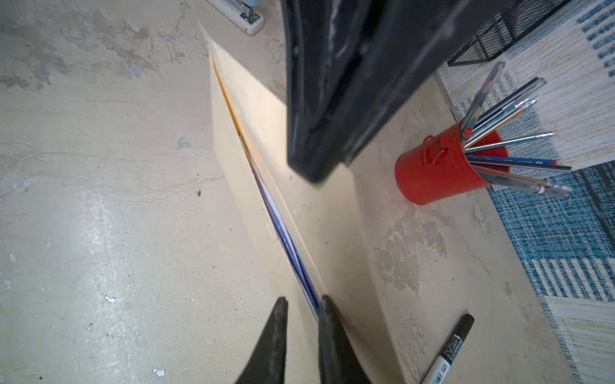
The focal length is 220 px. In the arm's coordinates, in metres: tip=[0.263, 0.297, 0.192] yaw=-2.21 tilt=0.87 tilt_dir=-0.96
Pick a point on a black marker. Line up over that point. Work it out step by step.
Black marker: at (447, 349)
Going straight down, the gripper lands at: (251, 288)
Error right in the picture ≈ 0.287 m
Error up in the picture ≈ -0.078 m
Picture right, in the arm's axes = (cos(yaw), sin(yaw)) = (cos(-2.21), sin(-2.21)) = (-0.597, -0.803)
Picture up, in the arm's axes = (-sin(yaw), cos(yaw)) = (0.803, -0.597)
Move = error right · picture right + error up · picture up = 0.287 · (-0.597, -0.803) + (-0.078) · (0.803, -0.597) = (-0.234, -0.184) m
Goal = tip + move = (0.263, 0.297) + (-0.234, -0.184) = (0.029, 0.113) m
Distance to move = √((-0.234)² + (-0.184)²) = 0.298 m
Lined up already (within 0.02 m)? 0.298 ≥ 0.02, so no
